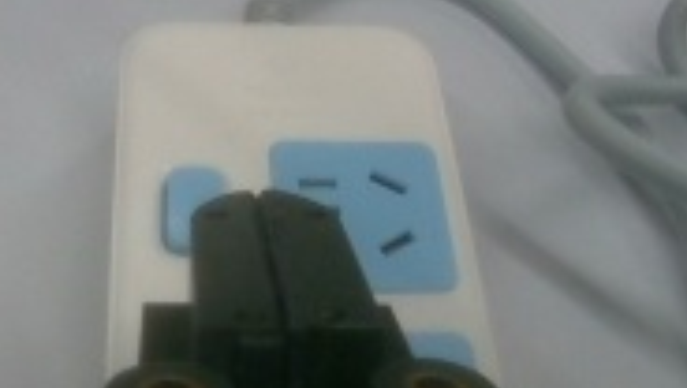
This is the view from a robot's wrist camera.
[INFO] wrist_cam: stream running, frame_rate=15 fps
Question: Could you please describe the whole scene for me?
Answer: A white power strip with blue parts lies on a pale surface, seen from above in a slightly blurry view. A thick grey cable loops along the right side. The dark jaws of a gripper reach in from the bottom and cover part of the strip.

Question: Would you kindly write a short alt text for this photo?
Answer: Dark gripper jaws are held over a power strip on a pale surface.

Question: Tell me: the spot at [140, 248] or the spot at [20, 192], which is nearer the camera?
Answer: spot at [140, 248]

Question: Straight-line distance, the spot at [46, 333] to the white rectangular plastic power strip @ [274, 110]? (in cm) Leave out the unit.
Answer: 6.9

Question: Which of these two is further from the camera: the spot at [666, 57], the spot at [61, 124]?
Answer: spot at [666, 57]

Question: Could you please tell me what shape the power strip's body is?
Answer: Rectangular with rounded corners

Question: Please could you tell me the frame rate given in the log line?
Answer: 15 fps

